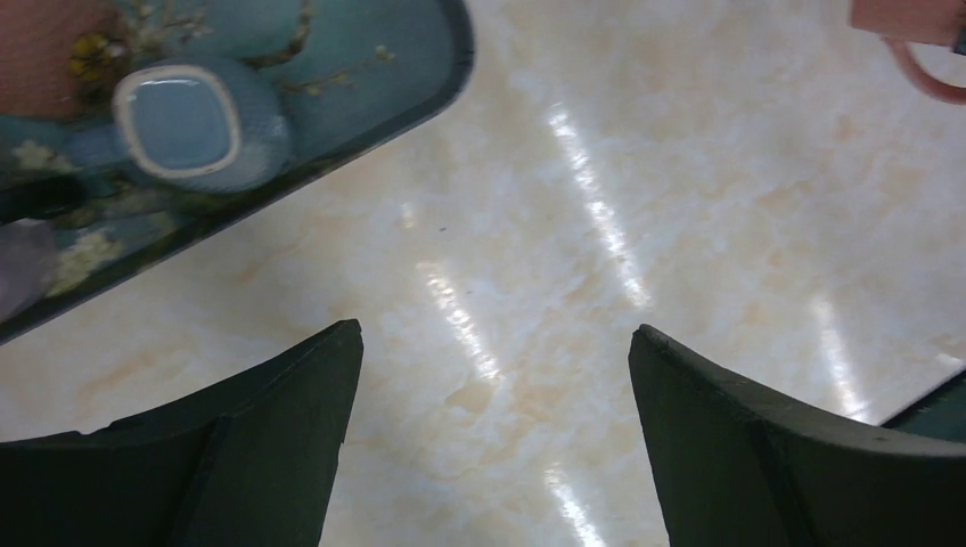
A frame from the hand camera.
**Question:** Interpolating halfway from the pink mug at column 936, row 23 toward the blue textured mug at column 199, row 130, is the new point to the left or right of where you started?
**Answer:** Left

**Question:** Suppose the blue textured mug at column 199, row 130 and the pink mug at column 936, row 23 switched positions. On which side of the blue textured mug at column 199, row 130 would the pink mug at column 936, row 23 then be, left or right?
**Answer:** Left

